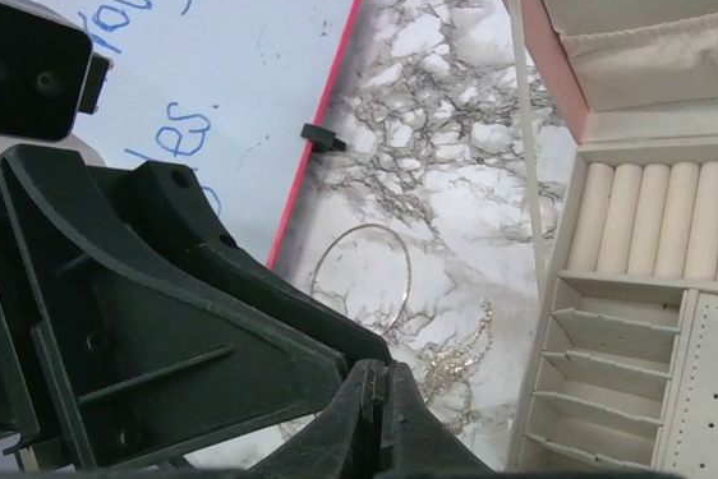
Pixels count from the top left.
The sideways correction needed to align the end effector with the marble is 2.0 centimetres right.
